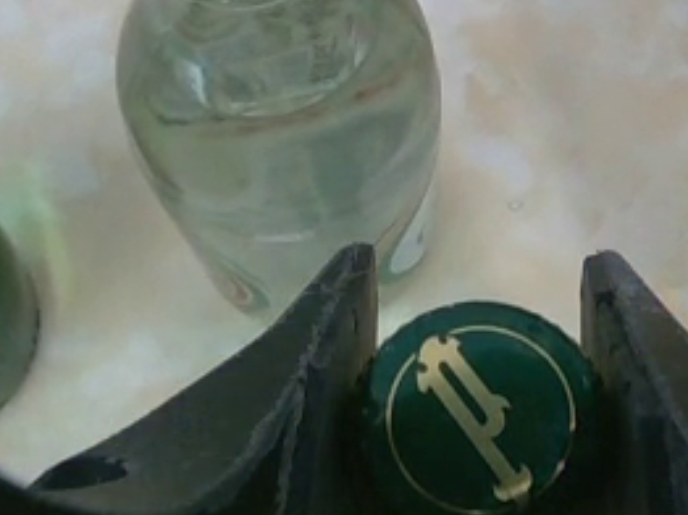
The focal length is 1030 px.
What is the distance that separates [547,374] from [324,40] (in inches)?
3.57

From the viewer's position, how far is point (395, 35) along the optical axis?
189 mm

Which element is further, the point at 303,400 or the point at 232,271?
the point at 232,271

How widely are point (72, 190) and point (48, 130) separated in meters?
0.02

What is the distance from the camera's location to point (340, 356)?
0.366 feet

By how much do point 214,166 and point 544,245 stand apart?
13.7cm

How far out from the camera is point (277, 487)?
0.269 feet

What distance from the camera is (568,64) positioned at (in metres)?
0.32

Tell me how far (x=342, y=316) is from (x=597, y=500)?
3.5 cm

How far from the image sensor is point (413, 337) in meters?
0.10

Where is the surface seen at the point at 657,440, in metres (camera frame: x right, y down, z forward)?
(0.027, 0.016, 0.088)

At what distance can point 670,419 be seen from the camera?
0.09 meters

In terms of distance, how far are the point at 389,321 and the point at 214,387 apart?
0.658 ft

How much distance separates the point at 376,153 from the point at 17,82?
0.17 m

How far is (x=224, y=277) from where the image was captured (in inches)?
9.74

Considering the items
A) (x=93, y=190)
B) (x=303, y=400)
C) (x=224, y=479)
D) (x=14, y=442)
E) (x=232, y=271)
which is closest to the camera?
(x=224, y=479)

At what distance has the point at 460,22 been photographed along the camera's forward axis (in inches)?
12.85

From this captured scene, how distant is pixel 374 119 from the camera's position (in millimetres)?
191

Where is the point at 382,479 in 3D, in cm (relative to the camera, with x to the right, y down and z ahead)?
(0.4, 2.1, 10.2)

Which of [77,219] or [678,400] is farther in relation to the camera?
[77,219]

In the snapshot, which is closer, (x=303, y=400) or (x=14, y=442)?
(x=303, y=400)

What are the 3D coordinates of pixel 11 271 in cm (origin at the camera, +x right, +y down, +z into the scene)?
(-8.4, 0.3, 27.8)

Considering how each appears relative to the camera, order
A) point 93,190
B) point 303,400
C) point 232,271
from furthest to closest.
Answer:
point 93,190 → point 232,271 → point 303,400
